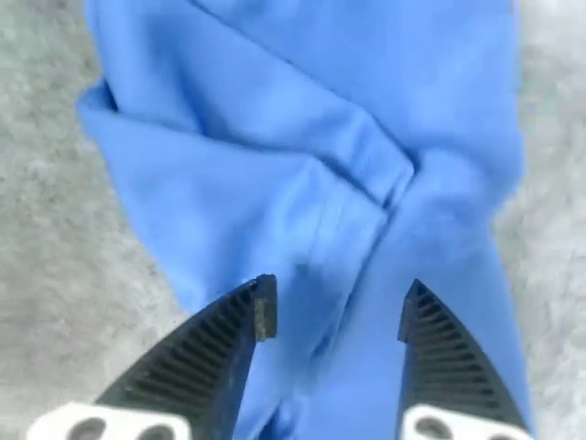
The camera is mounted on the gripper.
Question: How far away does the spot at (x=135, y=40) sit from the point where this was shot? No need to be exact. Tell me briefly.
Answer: It's 12 cm away.

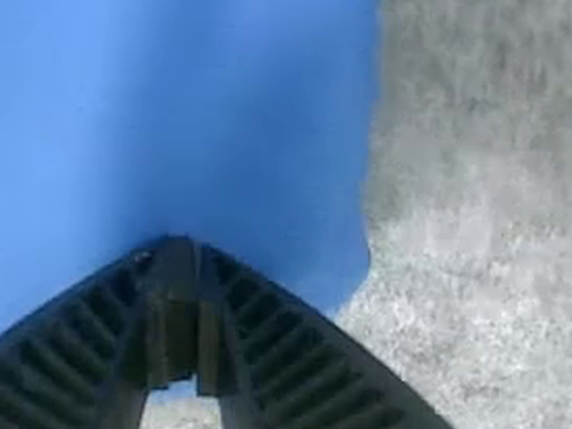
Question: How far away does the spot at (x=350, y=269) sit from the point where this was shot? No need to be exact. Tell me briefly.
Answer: It's 15 cm away.

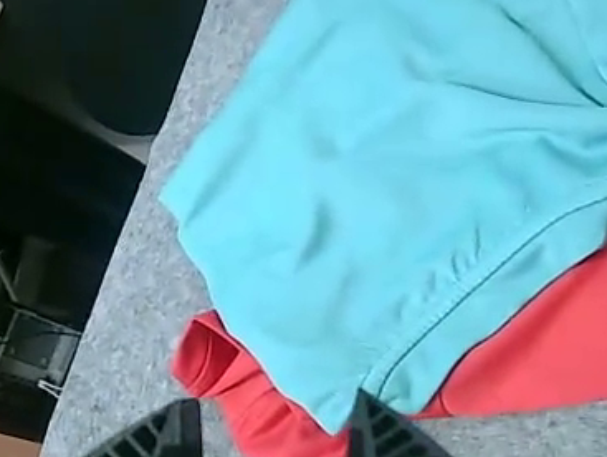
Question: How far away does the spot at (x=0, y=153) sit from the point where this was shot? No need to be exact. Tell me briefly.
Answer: It's 105 cm away.

